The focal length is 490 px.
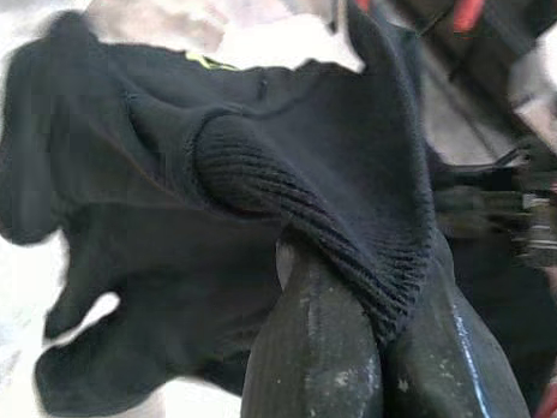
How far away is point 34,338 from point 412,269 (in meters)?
0.760

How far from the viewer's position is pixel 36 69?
192mm

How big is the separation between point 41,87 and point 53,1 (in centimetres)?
103.4

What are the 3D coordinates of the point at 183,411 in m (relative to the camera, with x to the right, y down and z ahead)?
(-0.136, 0.295, 0.724)

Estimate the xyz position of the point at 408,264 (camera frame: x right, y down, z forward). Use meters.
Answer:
(0.018, 0.008, 0.066)

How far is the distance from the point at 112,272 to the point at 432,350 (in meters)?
0.217

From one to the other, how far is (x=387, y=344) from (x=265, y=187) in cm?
3.2

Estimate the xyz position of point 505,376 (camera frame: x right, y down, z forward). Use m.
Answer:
(0.028, 0.021, 0.058)

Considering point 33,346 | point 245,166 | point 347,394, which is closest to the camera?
point 347,394

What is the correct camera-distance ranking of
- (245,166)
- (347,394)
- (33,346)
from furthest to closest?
(33,346) > (245,166) > (347,394)

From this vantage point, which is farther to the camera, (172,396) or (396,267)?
(172,396)

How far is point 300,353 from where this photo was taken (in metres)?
0.056

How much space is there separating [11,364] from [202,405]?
26.3cm

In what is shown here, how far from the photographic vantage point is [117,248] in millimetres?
235

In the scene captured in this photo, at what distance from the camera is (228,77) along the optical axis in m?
0.183

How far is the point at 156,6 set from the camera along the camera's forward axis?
1.181 metres

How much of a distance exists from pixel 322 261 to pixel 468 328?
0.069ft

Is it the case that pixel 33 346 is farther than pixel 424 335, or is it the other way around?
pixel 33 346

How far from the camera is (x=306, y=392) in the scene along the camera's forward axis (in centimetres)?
5.3

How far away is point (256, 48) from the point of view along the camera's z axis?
1228mm

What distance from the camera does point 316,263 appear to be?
6.7 centimetres

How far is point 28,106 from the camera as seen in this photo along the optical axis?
198 mm

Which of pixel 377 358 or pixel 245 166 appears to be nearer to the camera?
pixel 377 358
